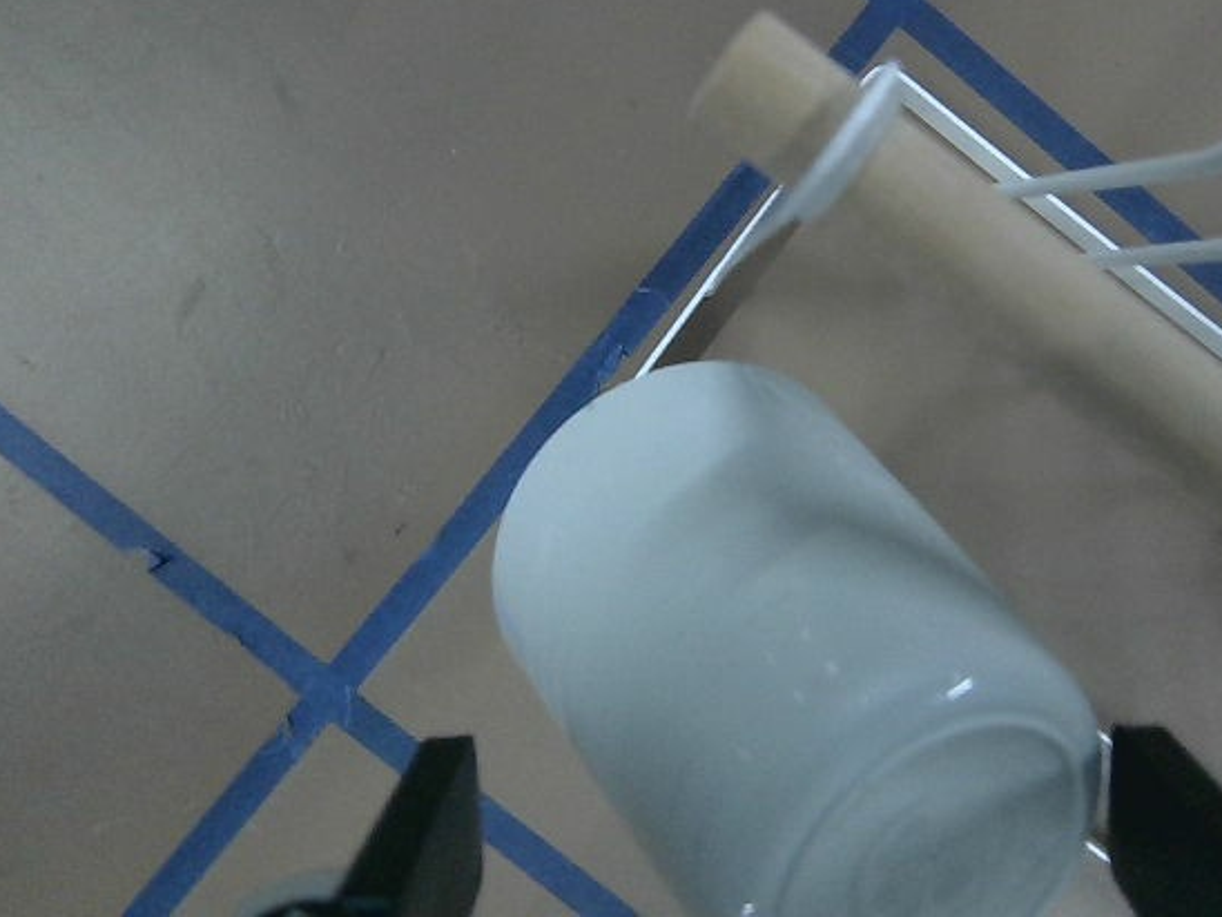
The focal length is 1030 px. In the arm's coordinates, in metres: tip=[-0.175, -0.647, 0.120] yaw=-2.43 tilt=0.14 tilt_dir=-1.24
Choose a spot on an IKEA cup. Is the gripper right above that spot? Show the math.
IKEA cup: pixel (774, 672)
Going straight down, the gripper lands at: (787, 762)
Offset right in the image ≈ -0.005 m
Offset up in the image ≈ 0.022 m
Image right, in the arm's axes = (cos(yaw), sin(yaw)) = (cos(-2.43), sin(-2.43)) = (-0.757, -0.653)
Image up, in the arm's axes = (-sin(yaw), cos(yaw)) = (0.653, -0.757)
Move = offset right · image right + offset up · image up = -0.005 · (-0.757, -0.653) + 0.022 · (0.653, -0.757) = (0.018, -0.013) m
Target = tip + move = (-0.175, -0.647) + (0.018, -0.013) = (-0.157, -0.660) m
Distance to move = √(0.018² + (-0.013)²) = 0.022 m
Lined up (within 0.02 m)? 0.022 ≥ 0.02, so no
